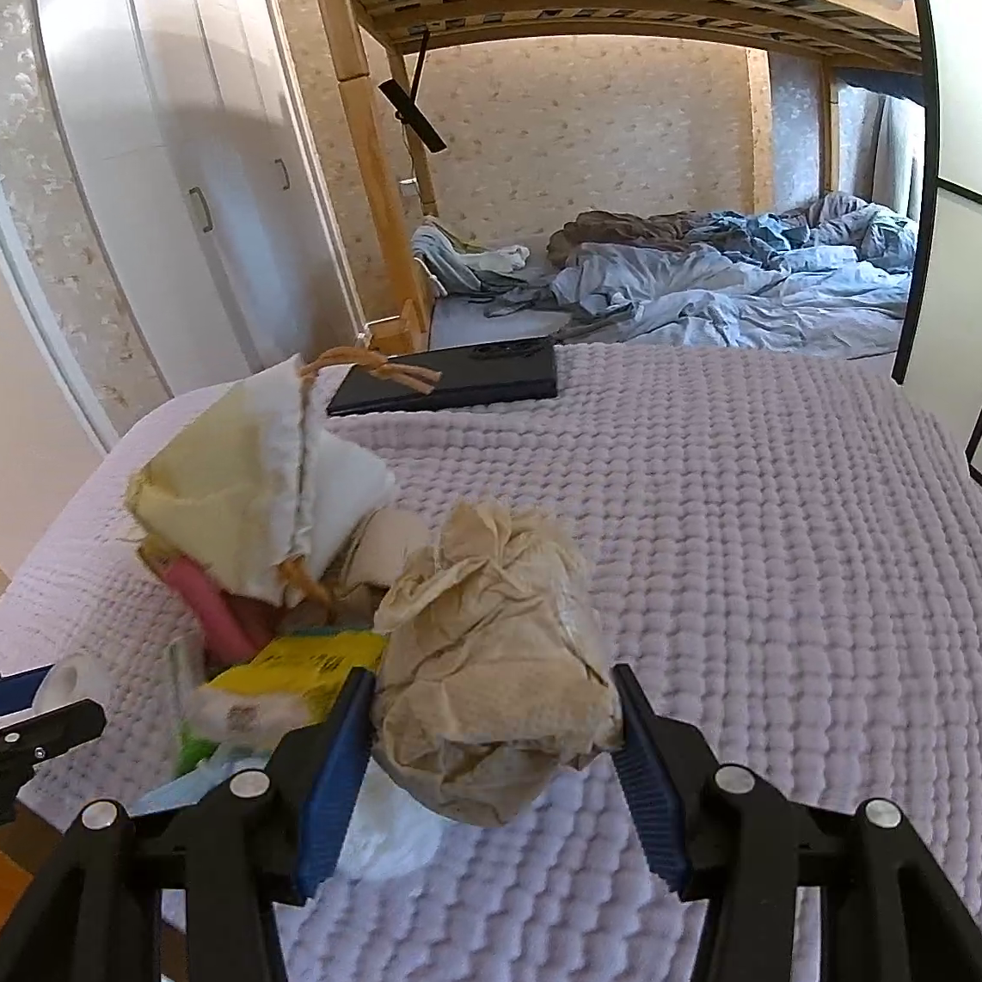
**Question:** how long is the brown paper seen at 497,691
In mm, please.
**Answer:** 71 mm

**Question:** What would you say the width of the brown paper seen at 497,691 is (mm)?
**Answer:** 48 mm

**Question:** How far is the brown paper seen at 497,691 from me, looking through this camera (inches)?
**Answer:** 3.8 in

